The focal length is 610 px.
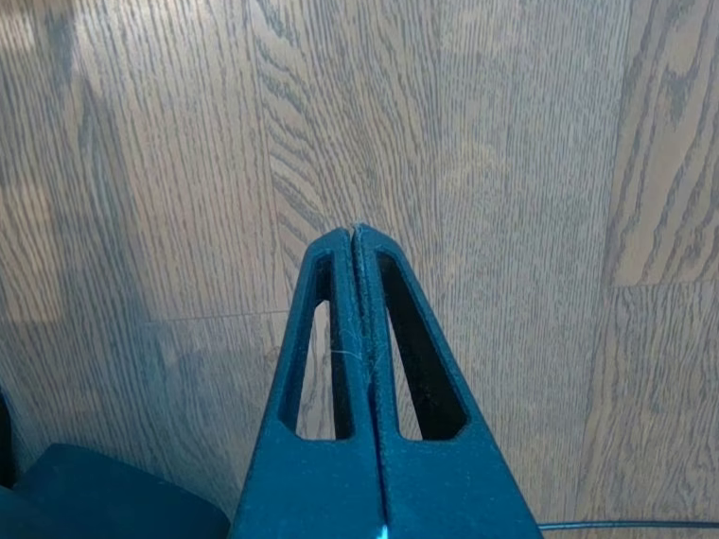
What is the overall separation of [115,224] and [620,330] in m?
0.417

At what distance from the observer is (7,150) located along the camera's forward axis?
17.31 inches

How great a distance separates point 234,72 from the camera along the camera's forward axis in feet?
1.397

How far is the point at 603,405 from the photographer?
0.547 meters

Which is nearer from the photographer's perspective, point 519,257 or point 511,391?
point 519,257

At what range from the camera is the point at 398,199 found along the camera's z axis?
1.533 ft

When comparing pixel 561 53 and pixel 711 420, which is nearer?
pixel 561 53

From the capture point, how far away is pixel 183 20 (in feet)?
1.344

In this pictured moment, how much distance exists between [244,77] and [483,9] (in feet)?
0.553

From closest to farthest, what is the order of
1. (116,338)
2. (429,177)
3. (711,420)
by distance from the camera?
(429,177) < (116,338) < (711,420)

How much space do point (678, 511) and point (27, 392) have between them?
0.619m

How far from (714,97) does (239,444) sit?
1.543 ft

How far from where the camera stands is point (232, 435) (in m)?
0.553

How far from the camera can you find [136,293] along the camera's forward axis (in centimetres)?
49.3

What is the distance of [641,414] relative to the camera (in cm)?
55.3

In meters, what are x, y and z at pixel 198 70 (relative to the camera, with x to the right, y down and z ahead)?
(-0.115, -0.141, 0.424)

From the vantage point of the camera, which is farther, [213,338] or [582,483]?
[582,483]

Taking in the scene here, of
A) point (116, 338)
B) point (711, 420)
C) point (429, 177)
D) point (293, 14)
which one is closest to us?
point (293, 14)

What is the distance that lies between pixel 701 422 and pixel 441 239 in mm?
294

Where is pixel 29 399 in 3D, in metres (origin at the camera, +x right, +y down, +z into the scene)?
(-0.304, 0.120, 0.533)

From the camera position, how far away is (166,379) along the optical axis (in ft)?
1.732

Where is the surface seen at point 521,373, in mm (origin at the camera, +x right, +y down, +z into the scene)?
(136, 89, 531)

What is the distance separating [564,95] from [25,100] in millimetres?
388
